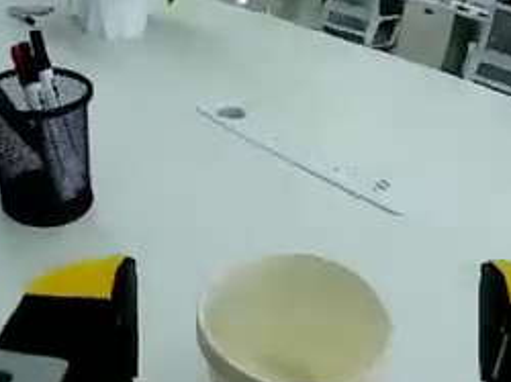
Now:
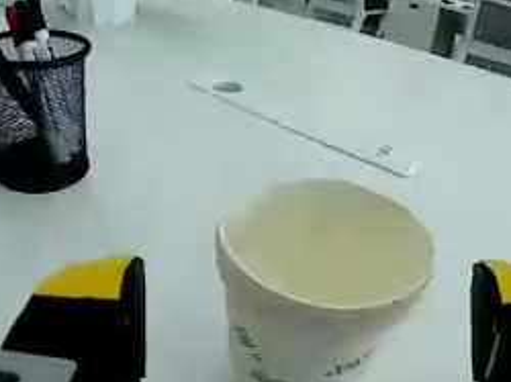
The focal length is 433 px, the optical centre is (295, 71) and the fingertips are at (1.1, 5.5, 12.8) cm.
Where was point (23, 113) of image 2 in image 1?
[29, 148]
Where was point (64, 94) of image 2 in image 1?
[69, 132]
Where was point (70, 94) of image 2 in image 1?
[75, 133]
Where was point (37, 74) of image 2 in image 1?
[42, 120]
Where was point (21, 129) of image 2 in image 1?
[28, 160]
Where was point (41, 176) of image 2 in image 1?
[48, 211]
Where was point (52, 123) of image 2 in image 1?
[57, 160]
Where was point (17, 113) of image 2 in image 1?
[23, 146]
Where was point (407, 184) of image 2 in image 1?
[401, 222]
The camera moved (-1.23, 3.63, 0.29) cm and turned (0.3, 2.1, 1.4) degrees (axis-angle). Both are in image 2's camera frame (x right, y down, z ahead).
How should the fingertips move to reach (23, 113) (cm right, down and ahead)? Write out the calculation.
Same point in image 1: (29, 148)
Lens distortion: too large to triangulate
Depth ~ 23.7 cm
Right of the camera ~ -17.5 cm
Down from the camera ~ 2.7 cm
From the fingertips = (right, down, depth) - fingertips = (-17.5, 2.7, 23.7) - (1.1, 5.5, 12.8) = (-18.6, -2.8, 10.9) cm
If I closed now, would that point be between the fingertips? no
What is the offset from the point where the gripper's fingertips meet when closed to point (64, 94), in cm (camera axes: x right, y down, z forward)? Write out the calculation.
Same point in image 1: (69, 132)
Lens distortion: too large to triangulate
Depth ~ 25.4 cm
Right of the camera ~ -15.2 cm
Down from the camera ~ 1.6 cm
From the fingertips = (right, down, depth) - fingertips = (-15.2, 1.6, 25.4) - (1.1, 5.5, 12.8) = (-16.3, -3.9, 12.6) cm
If I closed now, would that point be between the fingertips? no
